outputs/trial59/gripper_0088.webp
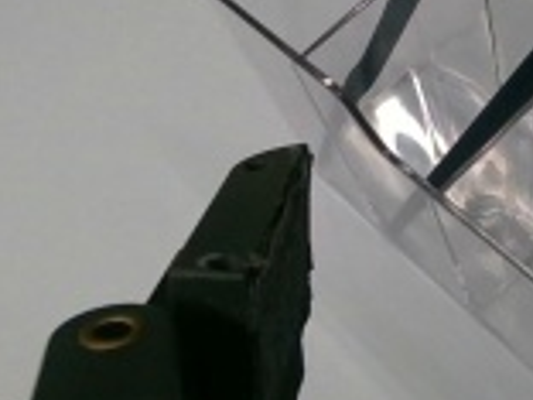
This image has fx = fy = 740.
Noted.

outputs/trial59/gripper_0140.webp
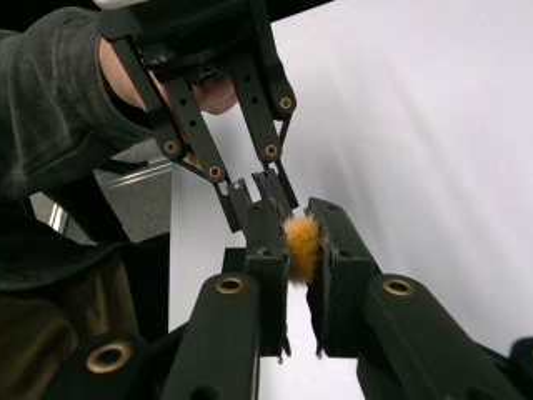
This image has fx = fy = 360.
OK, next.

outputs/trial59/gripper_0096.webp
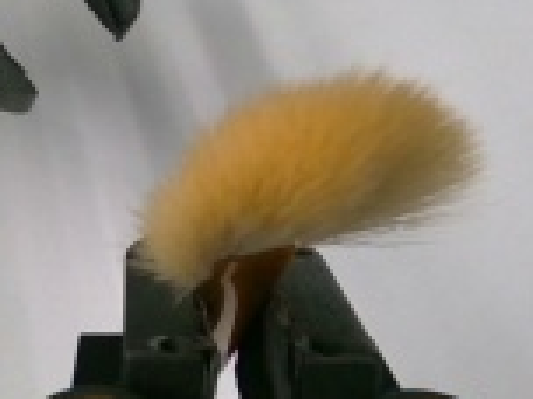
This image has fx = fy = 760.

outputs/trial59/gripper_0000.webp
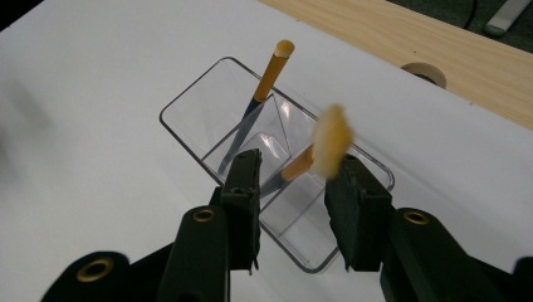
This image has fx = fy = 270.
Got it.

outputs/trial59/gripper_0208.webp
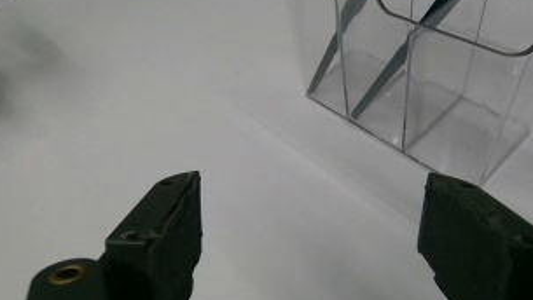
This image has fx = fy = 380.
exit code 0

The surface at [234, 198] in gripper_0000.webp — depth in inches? 3.0 inches
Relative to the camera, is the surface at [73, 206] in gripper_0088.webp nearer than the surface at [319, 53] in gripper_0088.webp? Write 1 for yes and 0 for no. 0
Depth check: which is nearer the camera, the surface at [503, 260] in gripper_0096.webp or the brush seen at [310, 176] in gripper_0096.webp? The brush seen at [310, 176] in gripper_0096.webp
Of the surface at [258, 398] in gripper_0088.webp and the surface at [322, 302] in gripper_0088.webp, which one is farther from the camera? The surface at [322, 302] in gripper_0088.webp
